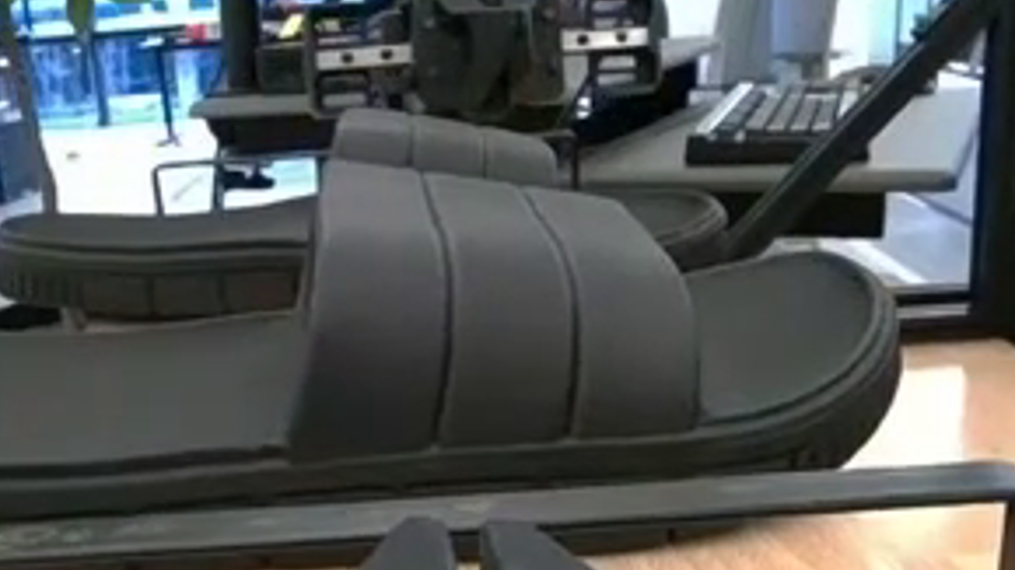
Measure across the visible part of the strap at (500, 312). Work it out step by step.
True size: about 6.4 cm
Edge pixels: (306, 312), (691, 312)
Size in the image = 691 - 306 = 385 px
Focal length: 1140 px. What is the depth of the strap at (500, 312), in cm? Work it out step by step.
Depth = focal length * true size / size in the image = 1140 * 6.4 / 385 = 19.0 cm
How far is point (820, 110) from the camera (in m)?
1.072
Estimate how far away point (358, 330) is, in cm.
17.8
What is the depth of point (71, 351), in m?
0.230
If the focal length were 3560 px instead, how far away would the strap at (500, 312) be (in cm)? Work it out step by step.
Depth = focal length * true size / size in the image = 3560 * 6.4 / 385 = 59.2 cm
